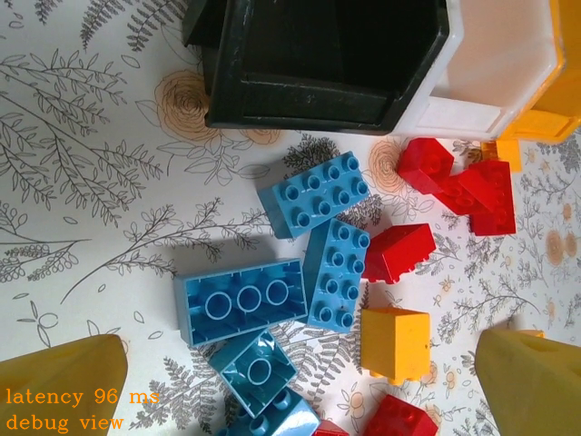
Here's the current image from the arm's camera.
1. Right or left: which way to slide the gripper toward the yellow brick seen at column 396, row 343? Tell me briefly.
Right.
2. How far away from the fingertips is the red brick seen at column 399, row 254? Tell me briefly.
roughly 143 mm
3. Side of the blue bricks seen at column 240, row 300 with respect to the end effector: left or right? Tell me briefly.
From what I can see, left.
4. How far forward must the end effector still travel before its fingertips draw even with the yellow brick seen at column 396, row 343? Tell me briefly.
90 mm ahead.
